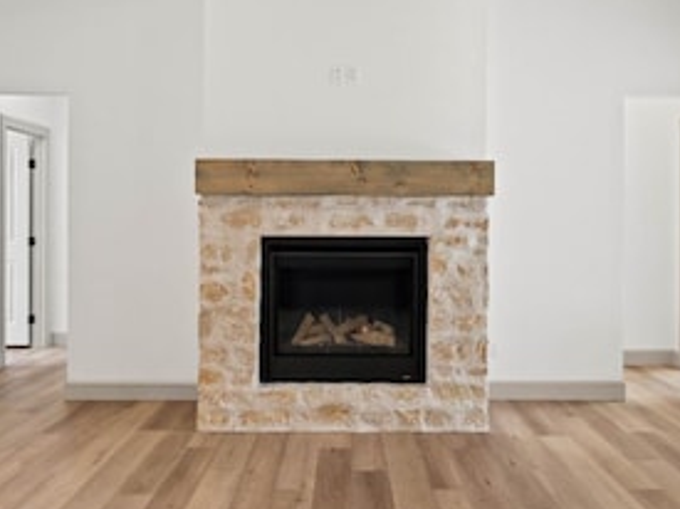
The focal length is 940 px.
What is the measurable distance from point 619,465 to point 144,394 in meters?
3.05

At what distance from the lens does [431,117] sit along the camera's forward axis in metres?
5.37

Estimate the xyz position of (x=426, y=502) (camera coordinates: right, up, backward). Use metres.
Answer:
(0.36, -1.02, -3.88)

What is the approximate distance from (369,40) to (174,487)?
8.89 ft

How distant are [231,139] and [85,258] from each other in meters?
1.42

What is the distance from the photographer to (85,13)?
6.09m

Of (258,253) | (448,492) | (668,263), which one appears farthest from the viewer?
(668,263)

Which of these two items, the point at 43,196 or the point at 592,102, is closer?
the point at 592,102

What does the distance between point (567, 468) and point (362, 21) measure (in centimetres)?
268

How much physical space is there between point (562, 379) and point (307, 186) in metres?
2.22

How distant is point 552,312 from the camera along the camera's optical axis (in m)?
6.10

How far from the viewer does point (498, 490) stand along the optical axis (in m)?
4.06

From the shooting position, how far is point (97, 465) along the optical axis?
4.46 m

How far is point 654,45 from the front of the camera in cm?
611

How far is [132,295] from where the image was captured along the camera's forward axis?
609cm

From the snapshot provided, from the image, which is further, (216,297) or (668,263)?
(668,263)

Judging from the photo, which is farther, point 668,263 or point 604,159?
point 668,263

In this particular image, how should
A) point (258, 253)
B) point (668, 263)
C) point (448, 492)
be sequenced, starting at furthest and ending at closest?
point (668, 263)
point (258, 253)
point (448, 492)

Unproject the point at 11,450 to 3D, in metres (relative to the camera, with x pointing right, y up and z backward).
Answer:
(-1.65, -0.99, -4.76)

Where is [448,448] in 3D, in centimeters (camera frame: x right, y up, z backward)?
(56, -100, -486)

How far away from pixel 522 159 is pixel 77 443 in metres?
3.22

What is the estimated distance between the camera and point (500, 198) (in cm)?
607

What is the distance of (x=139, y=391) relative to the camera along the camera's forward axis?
20.0ft
